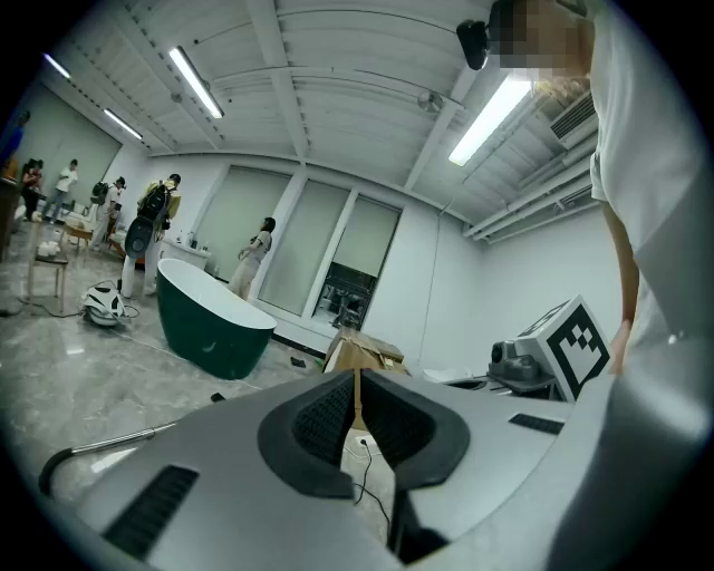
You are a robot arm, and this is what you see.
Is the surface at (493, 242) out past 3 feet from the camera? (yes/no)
Yes.

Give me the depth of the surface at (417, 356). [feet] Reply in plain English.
Measured from the camera, the surface at (417, 356) is 7.5 feet away.

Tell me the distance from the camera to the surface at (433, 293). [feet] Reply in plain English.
Seen from the camera, the surface at (433, 293) lies at a depth of 7.8 feet.

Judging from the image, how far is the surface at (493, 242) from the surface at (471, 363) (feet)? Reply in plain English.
The real-world distance between the surface at (493, 242) and the surface at (471, 363) is approximately 6.4 feet.

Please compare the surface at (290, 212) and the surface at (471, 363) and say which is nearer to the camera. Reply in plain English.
In the comparison between the surface at (290, 212) and the surface at (471, 363), the closer to the camera is the surface at (471, 363).

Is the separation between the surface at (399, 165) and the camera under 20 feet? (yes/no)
Yes.

